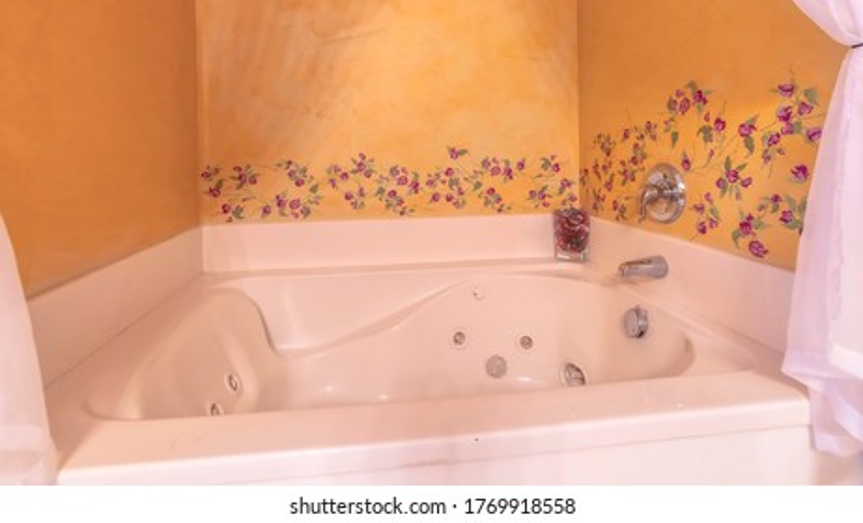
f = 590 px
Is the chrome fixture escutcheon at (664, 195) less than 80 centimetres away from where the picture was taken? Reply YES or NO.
NO

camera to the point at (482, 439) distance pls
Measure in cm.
The camera sees the point at (482, 439) at a depth of 86.8 centimetres.

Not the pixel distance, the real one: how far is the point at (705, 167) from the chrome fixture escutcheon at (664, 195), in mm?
As the crow flies, the point at (705, 167) to the chrome fixture escutcheon at (664, 195) is 140 millimetres.

